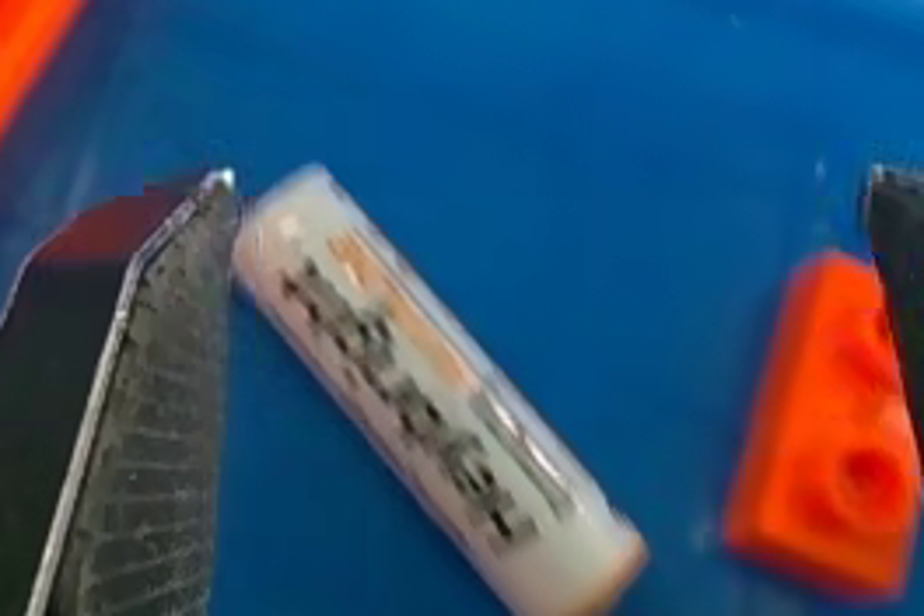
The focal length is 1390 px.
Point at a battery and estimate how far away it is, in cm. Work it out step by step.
Position in the image: (439, 404)
Endpoints: (260, 196), (605, 610)
Apparent size = √((605 - 260)² + (610 - 196)²) = 539 px
Physical size ≈ 5.0 cm
Distance = focal length × physical size / apparent size = 1390 × 5.0 / 539 = 12.9 cm
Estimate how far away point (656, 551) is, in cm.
13.4
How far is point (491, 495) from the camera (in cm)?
12.7
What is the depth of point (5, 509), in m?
0.064
